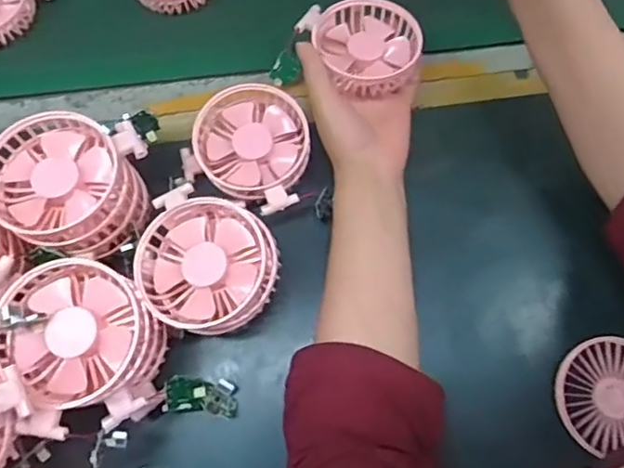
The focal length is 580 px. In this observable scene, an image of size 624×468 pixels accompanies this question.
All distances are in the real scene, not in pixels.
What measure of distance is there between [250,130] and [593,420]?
0.35 metres

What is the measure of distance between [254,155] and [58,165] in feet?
0.46

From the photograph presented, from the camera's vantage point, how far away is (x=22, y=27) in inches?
21.81

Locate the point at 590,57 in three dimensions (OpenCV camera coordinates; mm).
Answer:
(201, -128, 401)

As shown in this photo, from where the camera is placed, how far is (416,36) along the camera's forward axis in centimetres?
46.8

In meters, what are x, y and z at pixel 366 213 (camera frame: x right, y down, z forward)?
(0.042, -0.017, 0.443)

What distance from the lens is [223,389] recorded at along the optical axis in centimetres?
46.2

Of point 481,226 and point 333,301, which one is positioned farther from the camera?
point 481,226

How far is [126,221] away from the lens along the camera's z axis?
0.45 m

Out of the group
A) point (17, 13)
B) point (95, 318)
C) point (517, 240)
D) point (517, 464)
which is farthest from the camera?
point (17, 13)

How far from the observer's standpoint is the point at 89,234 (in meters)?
0.42

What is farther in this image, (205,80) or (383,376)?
(205,80)

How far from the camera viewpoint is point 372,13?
1.629ft

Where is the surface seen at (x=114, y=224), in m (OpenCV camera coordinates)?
(-0.147, -0.009, 0.445)

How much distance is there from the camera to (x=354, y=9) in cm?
49.3

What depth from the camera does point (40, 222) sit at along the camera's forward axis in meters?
0.42

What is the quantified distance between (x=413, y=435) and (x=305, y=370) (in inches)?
3.39

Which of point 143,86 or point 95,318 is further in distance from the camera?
point 143,86

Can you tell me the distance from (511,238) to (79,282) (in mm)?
340

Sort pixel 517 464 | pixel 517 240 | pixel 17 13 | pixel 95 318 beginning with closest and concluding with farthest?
pixel 95 318, pixel 517 464, pixel 517 240, pixel 17 13

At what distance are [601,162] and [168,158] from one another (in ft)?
1.17

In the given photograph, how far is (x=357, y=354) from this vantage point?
1.363 ft

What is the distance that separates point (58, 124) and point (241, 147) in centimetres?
13.4
